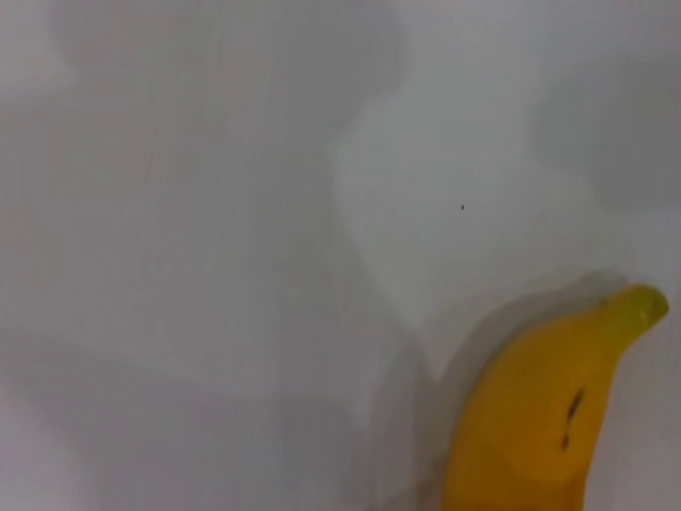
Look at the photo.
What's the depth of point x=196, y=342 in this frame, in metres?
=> ~0.184 m
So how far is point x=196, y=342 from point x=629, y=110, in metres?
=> ~0.150 m
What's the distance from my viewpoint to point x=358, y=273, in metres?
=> ~0.191 m
